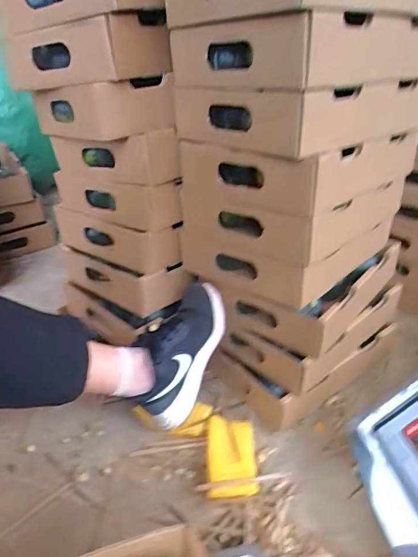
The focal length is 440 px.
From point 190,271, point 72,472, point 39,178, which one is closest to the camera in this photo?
point 72,472

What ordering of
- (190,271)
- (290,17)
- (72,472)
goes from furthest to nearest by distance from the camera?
(190,271) → (72,472) → (290,17)

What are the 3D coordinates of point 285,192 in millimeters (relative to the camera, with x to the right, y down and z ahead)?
(91, -103, 531)

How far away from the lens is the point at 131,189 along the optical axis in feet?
2.106

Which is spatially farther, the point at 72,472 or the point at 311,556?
the point at 72,472

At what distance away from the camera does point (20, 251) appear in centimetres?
113.6

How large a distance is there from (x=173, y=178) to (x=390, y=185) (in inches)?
13.05

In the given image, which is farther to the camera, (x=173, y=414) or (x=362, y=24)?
(x=173, y=414)

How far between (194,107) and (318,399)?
1.569 feet

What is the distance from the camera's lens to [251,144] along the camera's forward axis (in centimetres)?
53.5

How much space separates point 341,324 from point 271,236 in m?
0.184

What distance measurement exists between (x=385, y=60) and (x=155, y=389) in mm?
524

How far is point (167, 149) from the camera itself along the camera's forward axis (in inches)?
24.54

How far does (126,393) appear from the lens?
0.636 m

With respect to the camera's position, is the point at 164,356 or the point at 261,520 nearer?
the point at 261,520

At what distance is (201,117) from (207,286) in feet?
0.807

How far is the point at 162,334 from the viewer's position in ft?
2.167

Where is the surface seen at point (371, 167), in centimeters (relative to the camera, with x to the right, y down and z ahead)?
(22.3, -15.2, 60.9)

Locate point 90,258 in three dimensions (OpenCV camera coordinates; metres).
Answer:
(-0.198, -0.034, 0.742)

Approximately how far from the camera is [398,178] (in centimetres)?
68.9

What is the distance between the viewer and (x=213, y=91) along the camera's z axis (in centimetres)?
55.6

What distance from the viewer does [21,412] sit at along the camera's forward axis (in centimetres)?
70.8

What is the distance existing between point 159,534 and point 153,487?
0.214 m
